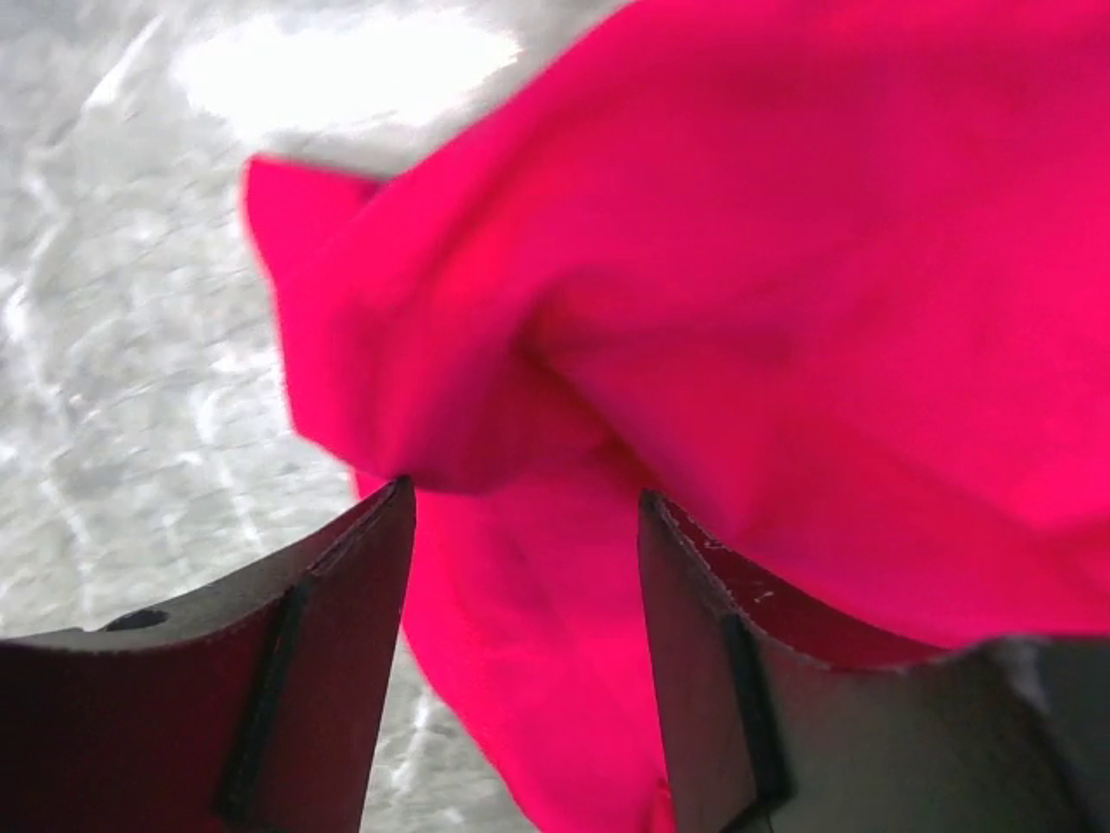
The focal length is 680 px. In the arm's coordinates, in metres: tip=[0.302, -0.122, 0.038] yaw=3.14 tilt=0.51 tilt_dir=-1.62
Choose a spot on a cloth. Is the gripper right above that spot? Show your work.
Cloth: pixel (769, 264)
Where the gripper would land: (527, 460)
Gap right in the image ≈ 0.055 m
Gap up in the image ≈ 0.048 m
Image right, in the arm's axes = (cos(yaw), sin(yaw)) = (cos(3.14), sin(3.14)) = (-1.000, 0.002)
Image up, in the arm's axes = (-sin(yaw), cos(yaw)) = (-0.002, -1.000)
Move = gap right · image right + gap up · image up = 0.055 · (-1.000, 0.002) + 0.048 · (-0.002, -1.000) = (-0.055, -0.048) m
Target = tip + move = (0.302, -0.122) + (-0.055, -0.048) = (0.247, -0.170) m
Distance to move = √((-0.055)² + (-0.048)²) = 0.073 m
Lined up (within 0.02 m)? 0.073 ≥ 0.02, so no
